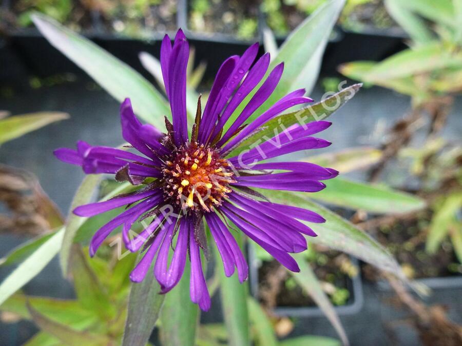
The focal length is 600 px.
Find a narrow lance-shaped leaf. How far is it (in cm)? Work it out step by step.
Pixel: (341, 234)
Opposite edges: (267, 190), (405, 278)
Size in the image = √((405 - 267)² + (278 - 190)²) = 164 px
True size ≈ 2.8 cm
Distance from the camera = focal length × true size / size in the image = 600 × 2.8 / 164 = 10.2 cm
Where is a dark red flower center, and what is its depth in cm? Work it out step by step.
Pixel: (196, 178)
Opposite edges: (162, 169), (234, 181)
Size in the image = √((234 - 162)² + (181 - 169)²) = 73 px
True size ≈ 1.3 cm
Distance from the camera = focal length × true size / size in the image = 600 × 1.3 / 73 = 10.7 cm
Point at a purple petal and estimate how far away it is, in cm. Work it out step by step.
Pixel: (178, 87)
Opposite edges: (178, 31), (178, 144)
Size in the image = 144 - 31 = 113 px
True size ≈ 1.7 cm
Distance from the camera = focal length × true size / size in the image = 600 × 1.7 / 113 = 9.0 cm
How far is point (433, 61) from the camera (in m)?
0.154
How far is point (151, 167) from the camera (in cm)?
9.8
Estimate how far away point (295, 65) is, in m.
0.110
